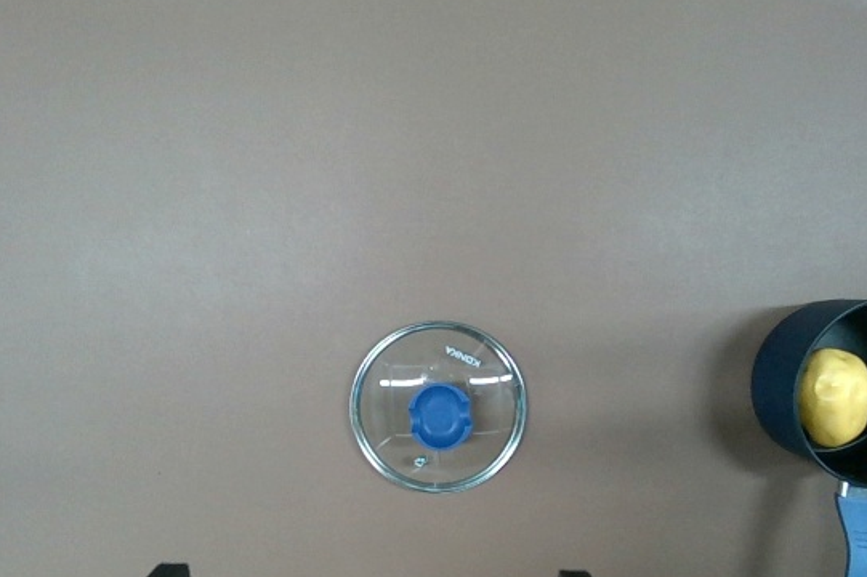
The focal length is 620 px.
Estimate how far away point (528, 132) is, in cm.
58.4
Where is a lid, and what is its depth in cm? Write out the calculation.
Location: (438, 407)
Endpoints: (350, 407), (526, 407)
Apparent size = 526 - 350 = 176 px
Real size ≈ 17.4 cm
Distance from the camera = focal length × real size / apparent size = 620 × 17.4 / 176 = 61.3 cm
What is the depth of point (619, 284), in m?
0.602
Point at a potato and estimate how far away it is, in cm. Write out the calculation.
Location: (835, 398)
Endpoints: (835, 348), (835, 447)
Apparent size = 447 - 348 = 99 px
Real size ≈ 9.1 cm
Distance from the camera = focal length × real size / apparent size = 620 × 9.1 / 99 = 57.0 cm
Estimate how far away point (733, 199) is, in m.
0.591
